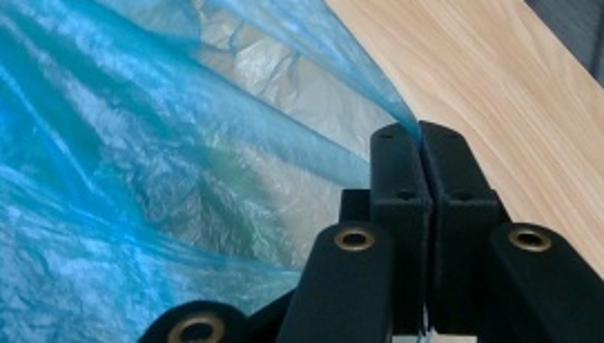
the point at (540,192) camera distance (m) = 0.33
closer one (the point at (219,132), the point at (482,281)) = point at (482,281)
distance from camera to the point at (304,295) (m) = 0.06
the point at (377,47) to the point at (219,132) dist (m) = 0.15
camera depth of the point at (377,47) (m) = 0.38
